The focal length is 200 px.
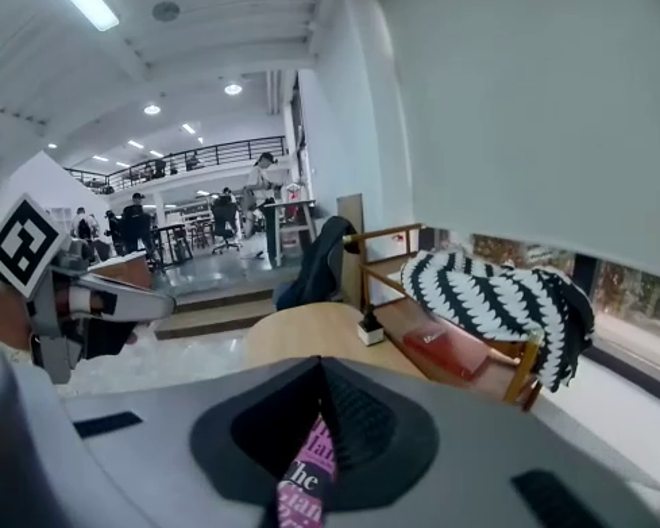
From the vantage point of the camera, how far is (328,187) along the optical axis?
7.433ft

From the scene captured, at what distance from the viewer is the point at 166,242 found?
3.33 meters

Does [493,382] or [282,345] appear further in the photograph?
[282,345]

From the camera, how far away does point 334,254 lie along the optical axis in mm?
1110

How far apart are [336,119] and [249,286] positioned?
1.85 m

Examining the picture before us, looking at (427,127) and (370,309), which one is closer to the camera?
(370,309)

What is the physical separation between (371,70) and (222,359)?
2.16m

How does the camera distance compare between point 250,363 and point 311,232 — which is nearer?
point 250,363

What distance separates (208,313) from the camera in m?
1.76

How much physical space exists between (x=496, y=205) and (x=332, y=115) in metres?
1.64

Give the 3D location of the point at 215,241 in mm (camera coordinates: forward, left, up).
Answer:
(3836, 2353, 463)

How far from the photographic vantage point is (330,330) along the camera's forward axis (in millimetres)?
789

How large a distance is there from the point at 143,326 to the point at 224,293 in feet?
3.44

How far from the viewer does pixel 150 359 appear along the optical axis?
48.89 inches

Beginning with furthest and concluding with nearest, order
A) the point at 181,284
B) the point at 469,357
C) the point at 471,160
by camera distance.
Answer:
the point at 181,284 > the point at 471,160 > the point at 469,357

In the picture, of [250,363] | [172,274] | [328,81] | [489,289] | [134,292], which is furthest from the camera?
[172,274]

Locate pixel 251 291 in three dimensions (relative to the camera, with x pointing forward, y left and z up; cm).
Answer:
(198.2, 79.2, -27.7)

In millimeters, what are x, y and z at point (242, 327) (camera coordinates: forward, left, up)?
(1684, 773, -566)

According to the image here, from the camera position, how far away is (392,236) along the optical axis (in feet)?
3.98

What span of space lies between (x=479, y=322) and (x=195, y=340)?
1941mm

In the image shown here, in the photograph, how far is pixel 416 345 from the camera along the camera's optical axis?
0.61m

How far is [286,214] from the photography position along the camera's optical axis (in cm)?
256.5

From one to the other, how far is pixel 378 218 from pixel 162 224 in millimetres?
3856
